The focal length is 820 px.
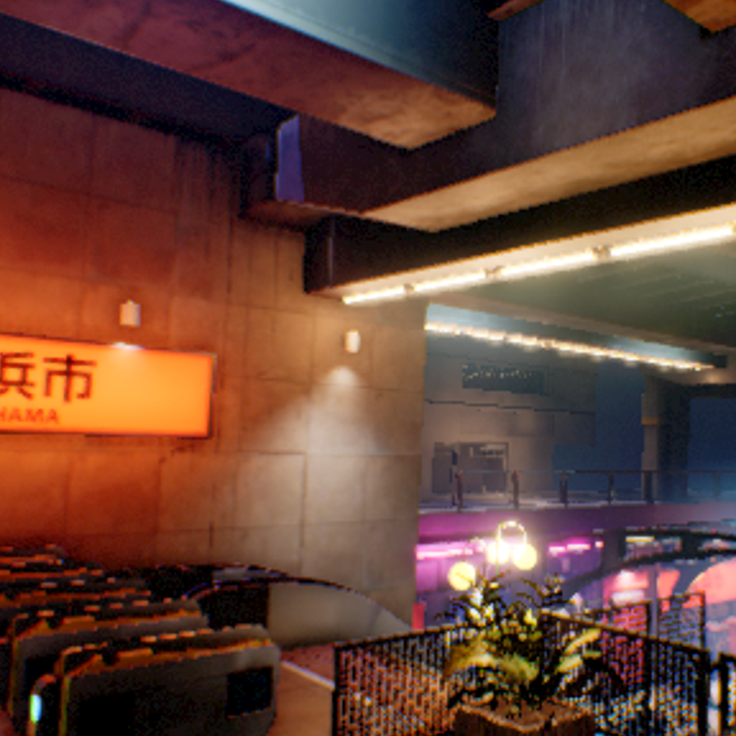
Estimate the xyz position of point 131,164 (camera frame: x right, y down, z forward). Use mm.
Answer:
(-4138, -3726, 16334)

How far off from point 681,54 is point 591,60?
1.36 m

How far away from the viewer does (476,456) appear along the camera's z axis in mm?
53232

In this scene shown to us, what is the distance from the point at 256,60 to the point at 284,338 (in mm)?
8135

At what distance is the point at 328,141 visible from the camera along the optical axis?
14747mm

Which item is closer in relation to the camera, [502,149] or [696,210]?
[696,210]

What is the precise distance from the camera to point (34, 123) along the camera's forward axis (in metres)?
15.5

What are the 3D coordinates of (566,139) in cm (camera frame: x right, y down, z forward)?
(247, -282, 984)

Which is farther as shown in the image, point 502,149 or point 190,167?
point 190,167

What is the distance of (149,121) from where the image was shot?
1707 centimetres

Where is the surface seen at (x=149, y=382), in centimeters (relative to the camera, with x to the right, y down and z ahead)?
(-381, 27, 1612)

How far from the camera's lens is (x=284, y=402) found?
58.3 feet

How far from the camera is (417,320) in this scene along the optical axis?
19.7 metres

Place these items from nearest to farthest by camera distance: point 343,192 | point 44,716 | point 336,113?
point 44,716 → point 336,113 → point 343,192

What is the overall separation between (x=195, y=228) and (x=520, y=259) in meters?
6.87

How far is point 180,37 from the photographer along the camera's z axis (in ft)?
32.7

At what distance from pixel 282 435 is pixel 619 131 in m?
10.6

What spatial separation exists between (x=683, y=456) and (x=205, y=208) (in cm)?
3795

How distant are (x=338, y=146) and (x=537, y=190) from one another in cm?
429

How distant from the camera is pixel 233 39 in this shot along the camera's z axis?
9.85 meters

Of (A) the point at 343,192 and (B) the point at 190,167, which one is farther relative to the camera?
(B) the point at 190,167

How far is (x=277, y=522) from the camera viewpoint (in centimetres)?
1754

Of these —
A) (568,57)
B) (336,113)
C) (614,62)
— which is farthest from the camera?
(336,113)
